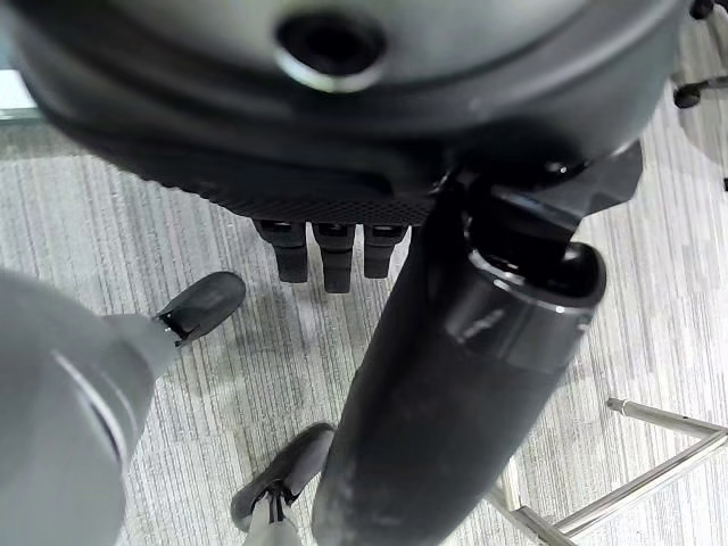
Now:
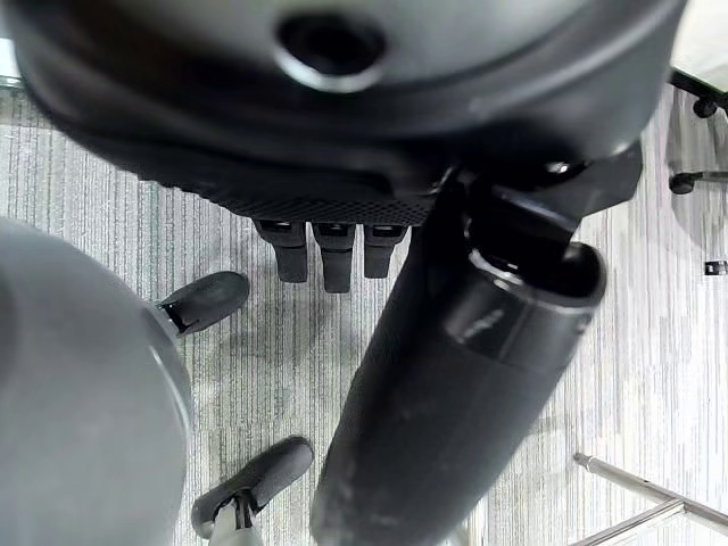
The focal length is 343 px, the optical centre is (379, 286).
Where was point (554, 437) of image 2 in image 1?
[584, 386]
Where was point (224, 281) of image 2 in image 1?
[218, 282]
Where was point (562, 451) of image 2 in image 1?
[594, 398]
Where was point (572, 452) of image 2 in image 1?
[605, 398]
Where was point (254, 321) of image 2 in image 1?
[256, 317]
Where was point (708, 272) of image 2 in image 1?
[727, 188]
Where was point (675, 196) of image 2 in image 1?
[682, 111]
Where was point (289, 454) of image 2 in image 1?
[315, 441]
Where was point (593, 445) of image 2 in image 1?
[626, 388]
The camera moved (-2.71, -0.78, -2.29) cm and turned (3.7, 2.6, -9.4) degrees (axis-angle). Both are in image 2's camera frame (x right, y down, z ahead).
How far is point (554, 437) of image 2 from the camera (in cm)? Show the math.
Same point in image 1: (584, 386)
Lens distortion: small
With the camera's turn undone = (584, 386) rotated by (-3.7, -2.6, 9.4) degrees = (547, 439)
Parallax in x = 547 − 554 = -7 px, too small to triangulate
Estimated depth ≈ 81.7 cm
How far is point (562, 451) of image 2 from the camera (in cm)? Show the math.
Same point in image 1: (594, 398)
Lens distortion: small
With the camera's turn undone = (594, 398) rotated by (-3.7, -2.6, 9.4) degrees = (556, 452)
Parallax in x = 556 − 562 = -6 px, too small to triangulate
Estimated depth ≈ 82.3 cm
